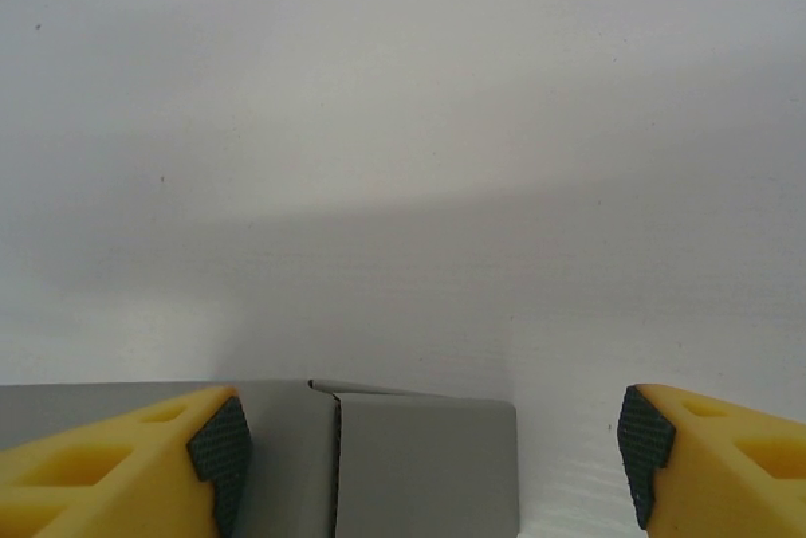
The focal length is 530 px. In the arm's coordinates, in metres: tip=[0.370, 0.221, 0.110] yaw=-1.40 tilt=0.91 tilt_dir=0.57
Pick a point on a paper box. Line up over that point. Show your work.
Paper box: at (416, 464)
Where the gripper would land: (563, 411)
Offset right in the image ≈ -0.015 m
Offset up in the image ≈ -0.011 m
Image right, in the arm's axes = (cos(yaw), sin(yaw)) = (cos(-1.40), sin(-1.40)) = (0.170, -0.985)
Image up, in the arm's axes = (-sin(yaw), cos(yaw)) = (0.985, 0.170)
Move = offset right × image right + offset up × image up = -0.015 × (0.170, -0.985) + (-0.011) × (0.985, 0.170) = (-0.013, 0.013) m
Target = tip + move = (0.370, 0.221) + (-0.013, 0.013) = (0.357, 0.234) m
Length of the move = √((-0.013)² + 0.013²) = 0.018 m
Already lined up (within 0.02 m)? 0.018 < 0.02, so yes
